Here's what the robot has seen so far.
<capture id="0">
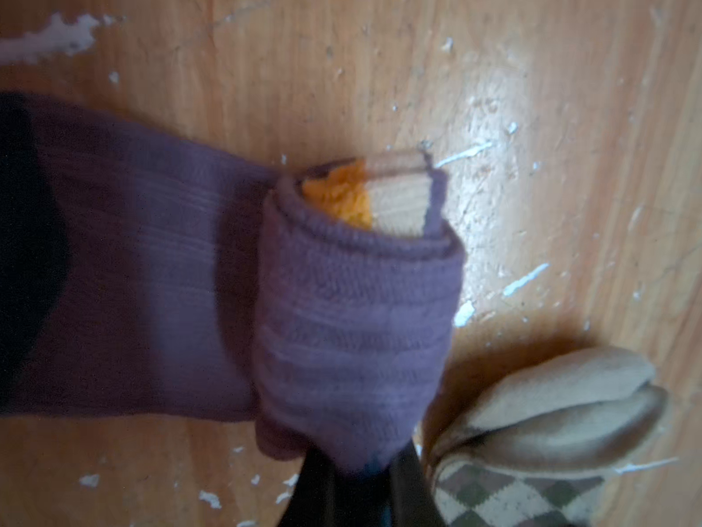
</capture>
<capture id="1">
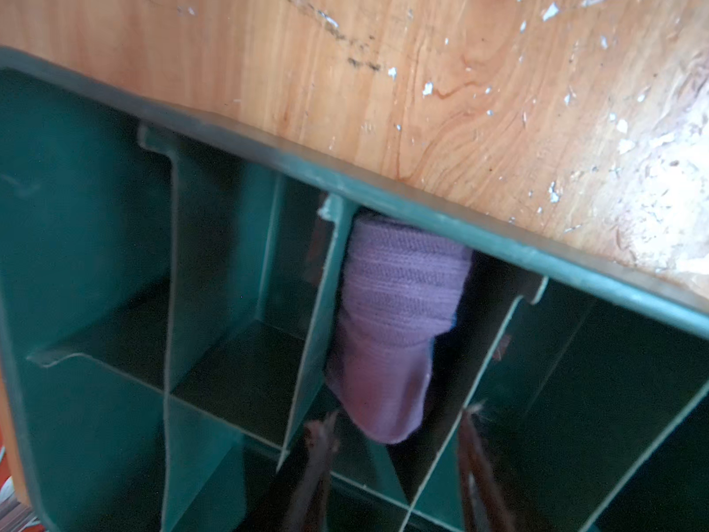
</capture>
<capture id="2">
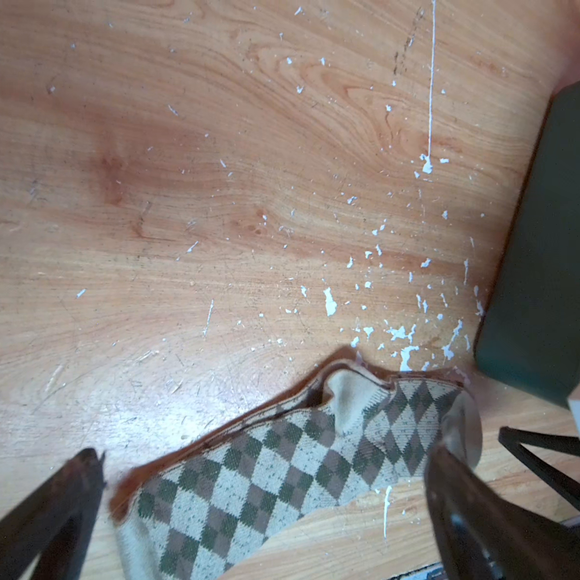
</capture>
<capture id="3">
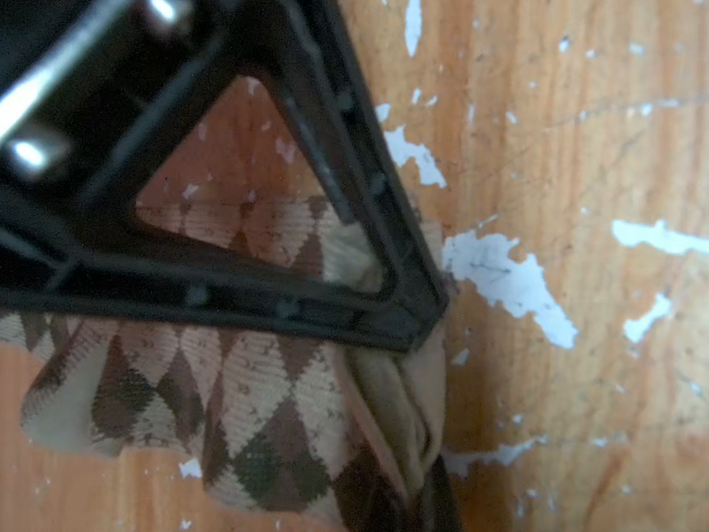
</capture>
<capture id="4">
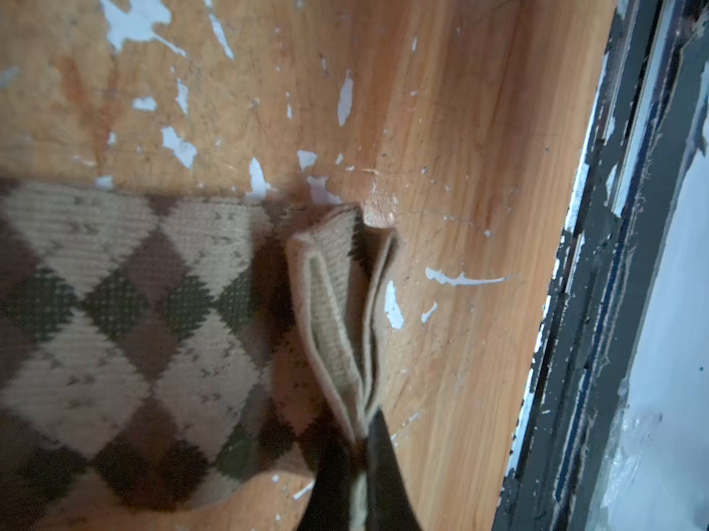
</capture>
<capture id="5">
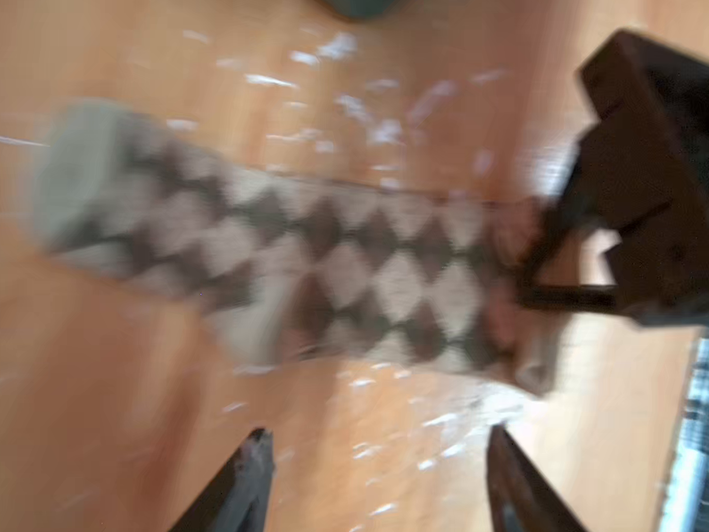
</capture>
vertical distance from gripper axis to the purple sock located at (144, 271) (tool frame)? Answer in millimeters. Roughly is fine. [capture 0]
up: 42
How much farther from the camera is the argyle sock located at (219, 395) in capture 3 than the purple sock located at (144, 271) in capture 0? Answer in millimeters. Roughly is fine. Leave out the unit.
22
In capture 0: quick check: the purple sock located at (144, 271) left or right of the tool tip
left
